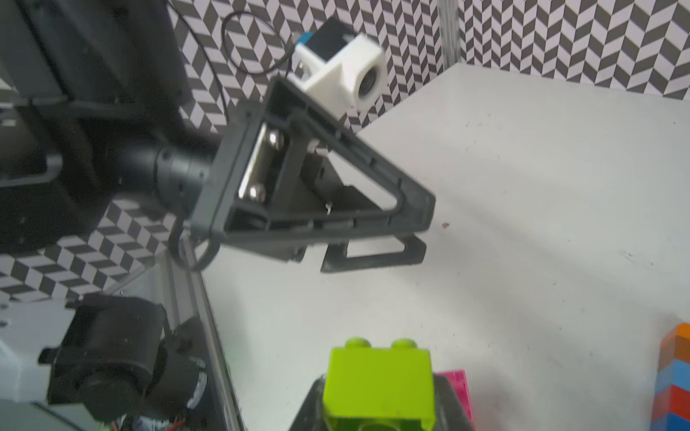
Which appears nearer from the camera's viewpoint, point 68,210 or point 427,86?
point 68,210

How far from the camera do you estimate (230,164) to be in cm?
11.5

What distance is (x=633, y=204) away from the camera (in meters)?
0.309

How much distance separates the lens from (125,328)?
26.1 cm

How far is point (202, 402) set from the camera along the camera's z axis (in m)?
0.319

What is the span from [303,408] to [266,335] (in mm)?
305

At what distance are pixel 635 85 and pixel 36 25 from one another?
2.153 feet

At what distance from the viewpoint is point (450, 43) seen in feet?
2.204

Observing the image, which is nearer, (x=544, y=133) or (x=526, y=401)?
(x=526, y=401)

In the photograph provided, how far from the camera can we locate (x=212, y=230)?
0.110m

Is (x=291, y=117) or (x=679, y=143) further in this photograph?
(x=679, y=143)

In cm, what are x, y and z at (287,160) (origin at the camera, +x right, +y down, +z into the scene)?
(-2.3, -2.1, 12.1)

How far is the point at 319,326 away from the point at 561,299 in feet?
0.845

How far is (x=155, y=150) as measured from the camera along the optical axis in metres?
0.154

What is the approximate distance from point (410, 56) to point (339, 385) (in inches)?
28.10

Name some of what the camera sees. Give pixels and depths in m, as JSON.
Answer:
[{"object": "lime brick", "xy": [379, 390], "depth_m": 0.079}]

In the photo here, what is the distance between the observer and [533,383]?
236 mm

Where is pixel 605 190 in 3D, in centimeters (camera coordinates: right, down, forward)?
(31.8, -2.9, 33.3)
